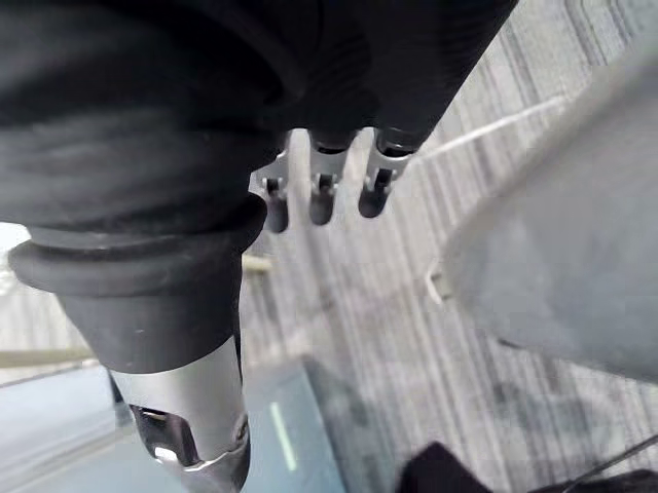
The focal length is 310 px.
Which one's nearer, the point at column 366, row 440 or the point at column 189, row 424?
(A) the point at column 189, row 424
(B) the point at column 366, row 440
Answer: (A) the point at column 189, row 424
what is distance of the point at column 605, row 247 to the camera
(A) 0.079 m
(B) 0.131 m
(C) 0.048 m
Answer: (A) 0.079 m
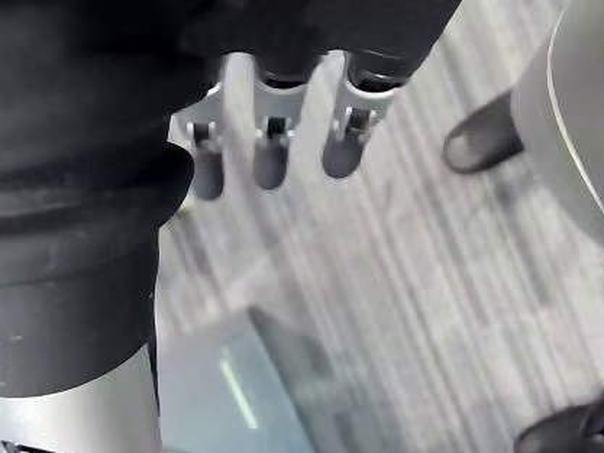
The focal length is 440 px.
Which one's nearer, the point at column 345, row 204 or the point at column 83, row 342?
(A) the point at column 83, row 342
(B) the point at column 345, row 204
Answer: (A) the point at column 83, row 342
what is distance of the point at column 527, row 265 to the camera
(A) 0.575 m
(B) 1.080 m
(C) 0.306 m
Answer: (A) 0.575 m
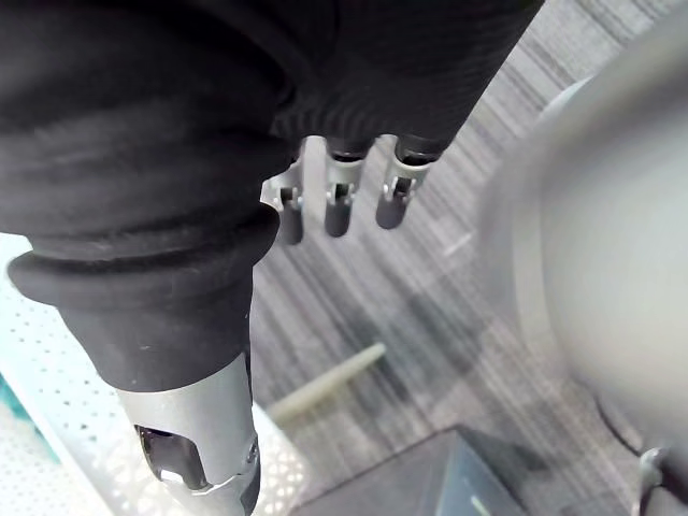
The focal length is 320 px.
Which one's nearer, the point at column 346, row 131 or the point at column 668, row 413?
(A) the point at column 668, row 413
(B) the point at column 346, row 131
Answer: (B) the point at column 346, row 131
what is distance of the point at column 665, row 410 to the camera
(A) 0.031 m
(B) 0.147 m
(C) 0.014 m
(D) 0.068 m
Answer: (B) 0.147 m
